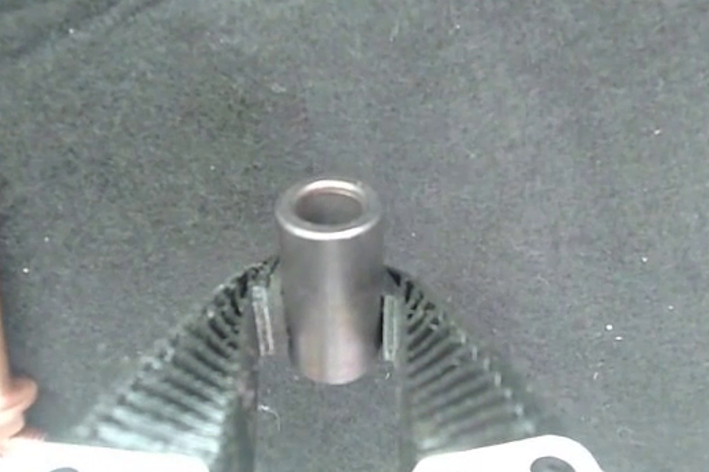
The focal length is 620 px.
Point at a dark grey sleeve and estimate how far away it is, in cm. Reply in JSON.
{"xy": [327, 254], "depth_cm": 10.4}
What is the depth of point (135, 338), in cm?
16.7
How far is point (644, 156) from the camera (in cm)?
14.1
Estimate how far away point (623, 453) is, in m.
0.166
